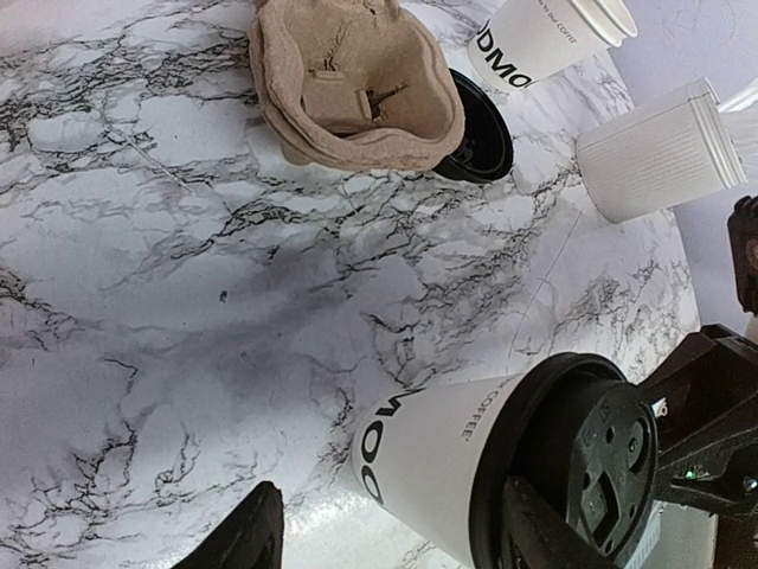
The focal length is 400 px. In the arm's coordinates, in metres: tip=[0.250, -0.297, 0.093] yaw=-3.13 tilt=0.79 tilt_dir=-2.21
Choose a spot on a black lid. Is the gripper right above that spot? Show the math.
Black lid: pixel (486, 147)
Going straight down, the gripper lands at: (285, 439)
Offset right in the image ≈ 0.134 m
Offset up in the image ≈ 0.180 m
Image right, in the arm's axes = (cos(yaw), sin(yaw)) = (cos(-3.13), sin(-3.13)) = (-1.000, -0.012)
Image up, in the arm's axes = (-sin(yaw), cos(yaw)) = (0.012, -1.000)
Move = offset right * image right + offset up * image up = 0.134 * (-1.000, -0.012) + 0.180 * (0.012, -1.000) = (-0.132, -0.182) m
New position = tip + move = (0.250, -0.297) + (-0.132, -0.182) = (0.118, -0.479) m
Length of the move = sqrt((-0.132)^2 + (-0.182)^2) = 0.225 m
Lined up (within 0.02 m)? 0.225 >= 0.02, so no
